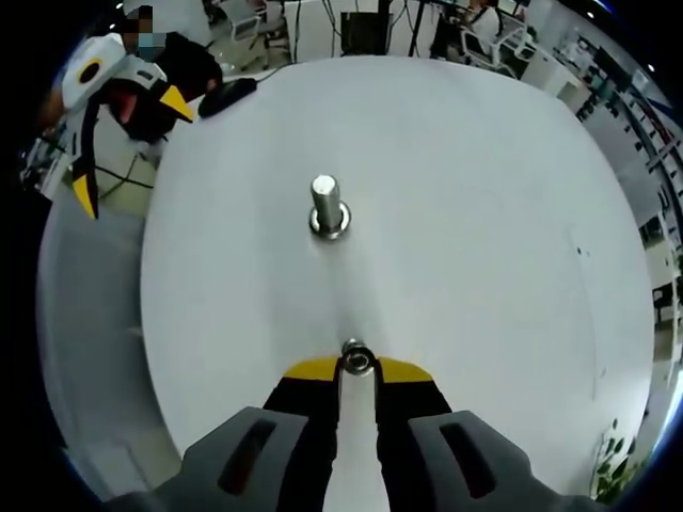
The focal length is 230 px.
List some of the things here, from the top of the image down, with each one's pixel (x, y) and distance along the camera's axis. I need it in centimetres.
- black computer mouse: [217, 100]; 24.5 cm
- silver metal bolt: [330, 217]; 16.7 cm

